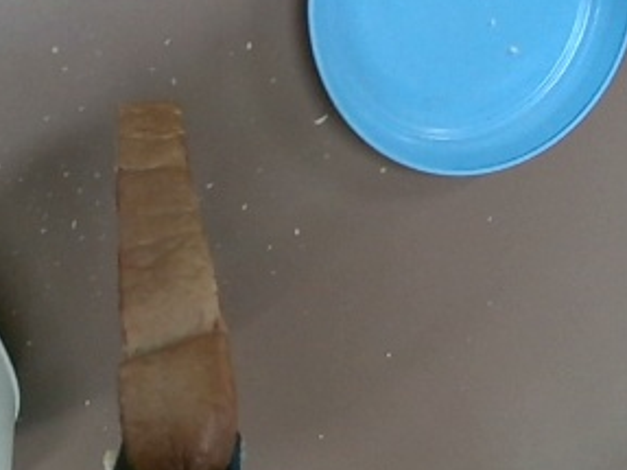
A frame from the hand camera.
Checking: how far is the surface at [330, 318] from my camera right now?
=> 53.0 centimeters
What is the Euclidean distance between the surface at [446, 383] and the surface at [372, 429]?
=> 5.7 centimeters
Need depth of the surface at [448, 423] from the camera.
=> 58.5 centimeters
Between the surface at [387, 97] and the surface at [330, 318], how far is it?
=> 14.0 centimeters
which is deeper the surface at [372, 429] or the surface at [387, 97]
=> the surface at [372, 429]
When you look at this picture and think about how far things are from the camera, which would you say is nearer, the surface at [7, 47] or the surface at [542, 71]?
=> the surface at [7, 47]
